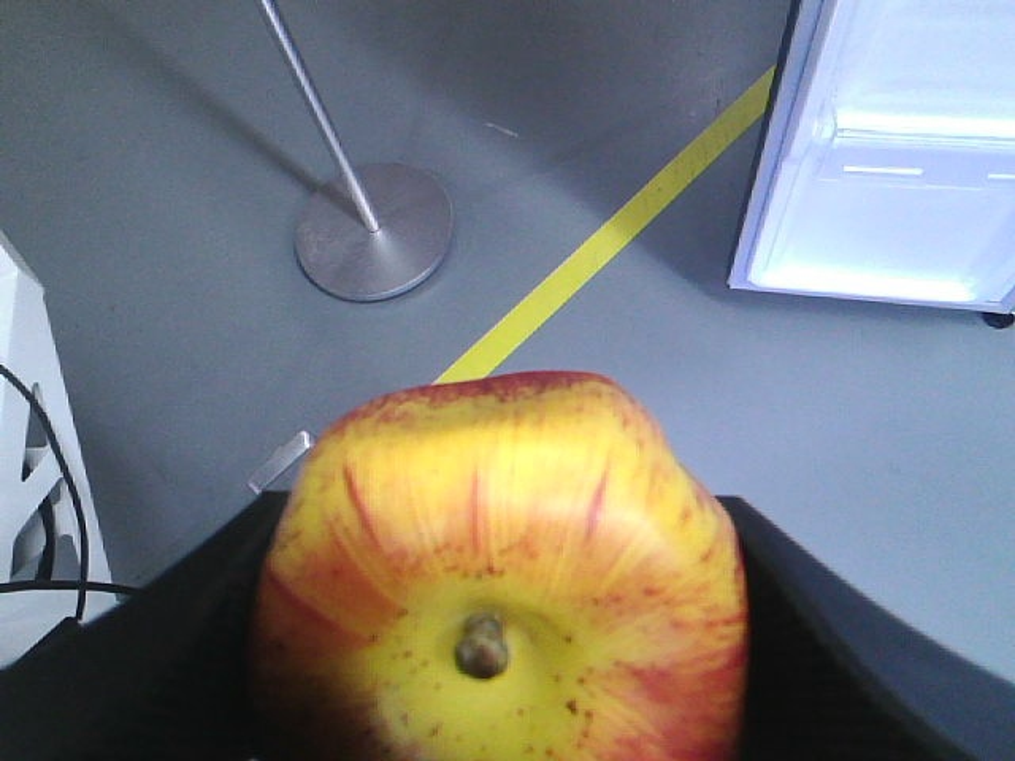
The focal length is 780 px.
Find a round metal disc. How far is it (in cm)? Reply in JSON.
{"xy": [360, 265], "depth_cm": 132.5}
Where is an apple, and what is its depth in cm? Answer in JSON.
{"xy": [501, 577], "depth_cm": 9.0}
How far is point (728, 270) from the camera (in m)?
1.16
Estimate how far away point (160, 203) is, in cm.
148.3
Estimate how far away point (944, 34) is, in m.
0.72
